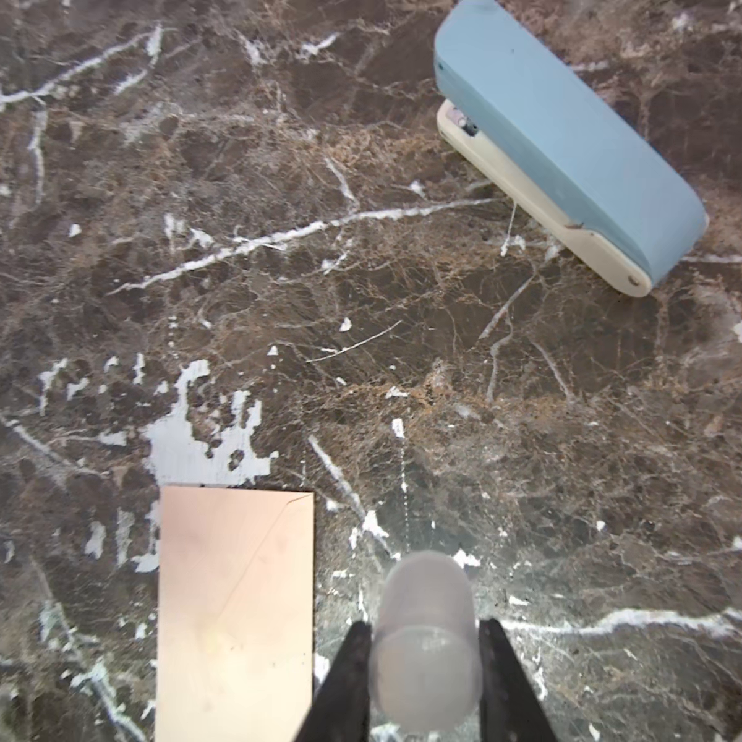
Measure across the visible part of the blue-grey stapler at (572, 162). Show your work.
True span ≈ 14.3 cm
Edges: (435, 39), (679, 258)
Span in pixels = √((679 - 435)² + (258 - 39)²) = 328 px
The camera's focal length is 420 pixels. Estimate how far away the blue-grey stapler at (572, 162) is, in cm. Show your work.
Distance = focal length · true span / span in pixels = 420 · 14.3 / 328 = 18.3 cm
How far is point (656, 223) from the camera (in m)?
0.180
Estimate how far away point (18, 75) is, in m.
0.332
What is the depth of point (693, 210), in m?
0.180
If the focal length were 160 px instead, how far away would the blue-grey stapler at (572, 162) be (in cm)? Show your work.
Distance = focal length · true span / span in pixels = 160 · 14.3 / 328 = 7.0 cm
